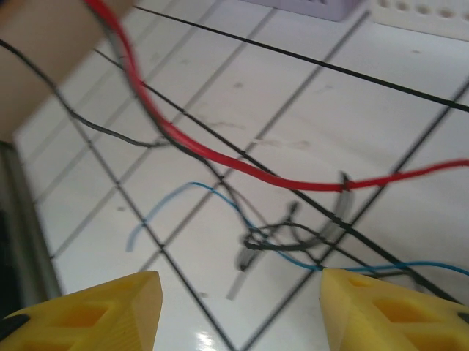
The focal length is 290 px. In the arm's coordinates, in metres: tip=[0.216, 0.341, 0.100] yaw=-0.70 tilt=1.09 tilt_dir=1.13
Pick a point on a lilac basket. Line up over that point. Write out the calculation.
Lilac basket: at (333, 10)
Spot straight below the gripper: (311, 315)
Offset right in the picture: about 0.060 m
Offset up in the picture: about 0.227 m
Picture right, in the arm's axes = (cos(yaw), sin(yaw)) = (cos(-0.70), sin(-0.70)) = (0.765, -0.644)
Picture up, in the arm's axes = (-sin(yaw), cos(yaw)) = (0.644, 0.765)
Move = offset right * picture right + offset up * picture up = 0.060 * (0.765, -0.644) + 0.227 * (0.644, 0.765) = (0.192, 0.135) m
Target = tip + move = (0.216, 0.341) + (0.192, 0.135) = (0.408, 0.476) m
Length of the move = sqrt(0.192^2 + 0.135^2) = 0.235 m
Already lined up (within 0.02 m)? 0.235 >= 0.02, so no
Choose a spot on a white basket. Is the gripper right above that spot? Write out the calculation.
White basket: at (445, 18)
Spot straight below the gripper: (311, 315)
Offset right in the picture: about 0.118 m
Offset up in the picture: about 0.163 m
Picture right, in the arm's axes = (cos(yaw), sin(yaw)) = (cos(-0.70), sin(-0.70)) = (0.765, -0.644)
Picture up, in the arm's axes = (-sin(yaw), cos(yaw)) = (0.644, 0.765)
Move = offset right * picture right + offset up * picture up = 0.118 * (0.765, -0.644) + 0.163 * (0.644, 0.765) = (0.195, 0.049) m
Target = tip + move = (0.216, 0.341) + (0.195, 0.049) = (0.411, 0.390) m
Length of the move = sqrt(0.195^2 + 0.049^2) = 0.201 m
Lined up (within 0.02 m)? 0.201 >= 0.02, so no
